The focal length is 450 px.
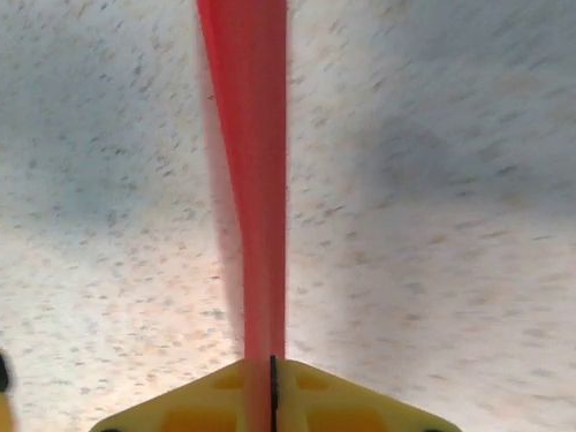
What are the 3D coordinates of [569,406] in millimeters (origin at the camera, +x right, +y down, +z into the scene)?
(89, 60, 146)

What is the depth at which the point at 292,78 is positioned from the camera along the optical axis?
17.6cm

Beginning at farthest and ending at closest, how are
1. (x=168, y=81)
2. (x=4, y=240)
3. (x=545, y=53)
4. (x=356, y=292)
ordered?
(x=4, y=240) → (x=168, y=81) → (x=356, y=292) → (x=545, y=53)

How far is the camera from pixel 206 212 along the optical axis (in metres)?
0.20

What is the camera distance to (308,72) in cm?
17.4

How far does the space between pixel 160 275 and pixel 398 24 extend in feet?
0.47

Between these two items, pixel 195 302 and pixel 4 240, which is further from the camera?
pixel 4 240

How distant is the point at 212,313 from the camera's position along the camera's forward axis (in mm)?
196

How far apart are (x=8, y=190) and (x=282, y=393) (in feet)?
0.78

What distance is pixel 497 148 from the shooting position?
15.0 cm

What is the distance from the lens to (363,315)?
170mm

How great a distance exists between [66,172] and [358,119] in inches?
6.06

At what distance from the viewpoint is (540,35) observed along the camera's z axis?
0.472ft

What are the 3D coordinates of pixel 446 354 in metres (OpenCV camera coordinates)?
(0.055, 0.048, 0.160)

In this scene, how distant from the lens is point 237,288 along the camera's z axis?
19.1 centimetres

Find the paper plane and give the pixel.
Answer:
[245, 142]

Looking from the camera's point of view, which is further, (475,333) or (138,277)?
(138,277)

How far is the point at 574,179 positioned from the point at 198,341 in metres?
0.16
